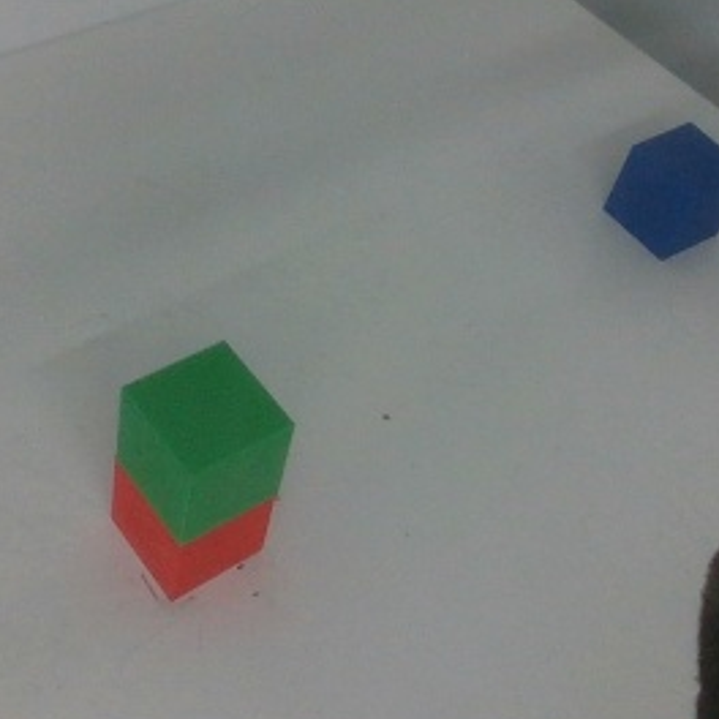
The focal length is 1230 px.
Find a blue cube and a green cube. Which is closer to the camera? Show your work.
Blue cube: pixel (679, 183), depth: about 68.5 cm
Green cube: pixel (208, 428), depth: about 47.3 cm
Compare the depths: 47.3 < 68.5
Closer: green cube
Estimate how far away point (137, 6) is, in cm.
81.6
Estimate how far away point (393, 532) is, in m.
0.567
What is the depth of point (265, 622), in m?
0.530
